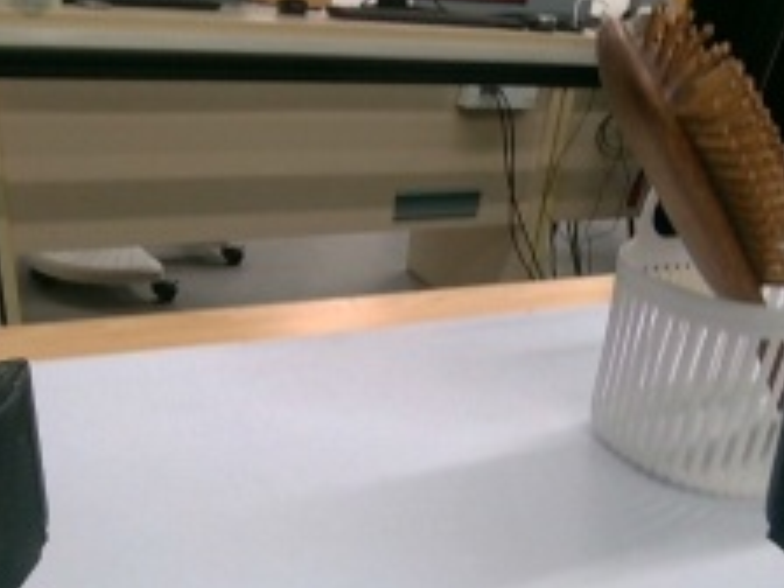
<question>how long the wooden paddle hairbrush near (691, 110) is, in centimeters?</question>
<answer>I'd say 11.0 cm.</answer>
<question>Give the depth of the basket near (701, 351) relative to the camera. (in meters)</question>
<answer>0.310 m, roughly.</answer>
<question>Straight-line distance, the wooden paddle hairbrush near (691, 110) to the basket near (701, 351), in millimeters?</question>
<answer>That's roughly 103 mm.</answer>
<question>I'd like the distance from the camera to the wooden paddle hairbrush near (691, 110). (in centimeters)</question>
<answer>Its depth is about 25.7 cm.</answer>
